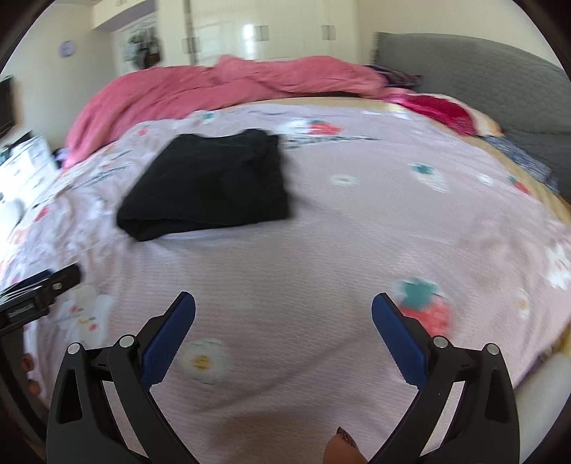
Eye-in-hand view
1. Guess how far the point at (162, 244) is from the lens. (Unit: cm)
20.9 centimetres
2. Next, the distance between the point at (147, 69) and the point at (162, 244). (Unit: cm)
117.4 centimetres
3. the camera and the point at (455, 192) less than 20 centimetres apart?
no
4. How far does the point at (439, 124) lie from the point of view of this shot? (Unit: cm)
59.4 centimetres
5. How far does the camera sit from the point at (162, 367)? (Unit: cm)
6.5 centimetres
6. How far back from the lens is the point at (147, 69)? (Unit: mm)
731 millimetres
